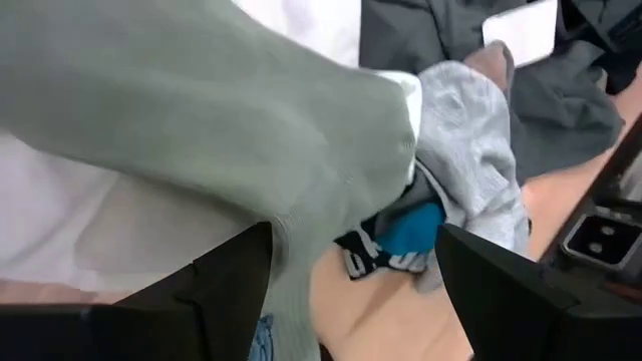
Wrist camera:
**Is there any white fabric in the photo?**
Yes, there is white fabric in the photo.

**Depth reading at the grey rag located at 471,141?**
Roughly 0.197 metres.

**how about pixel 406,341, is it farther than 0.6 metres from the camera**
No.

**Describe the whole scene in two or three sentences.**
A sage-green cloth stretches across the view toward two black gripper jaws at the bottom. Around it are white and grey fabrics, with a bright blue patch and a black-and-white piece among them, on a tan surface. A dark object with a light-edged square panel sits at the right edge.

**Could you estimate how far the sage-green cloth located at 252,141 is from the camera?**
That's 0.148 metres.

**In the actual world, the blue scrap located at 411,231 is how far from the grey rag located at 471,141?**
They're about 0.067 metres apart.

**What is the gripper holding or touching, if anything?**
A sage-green cloth

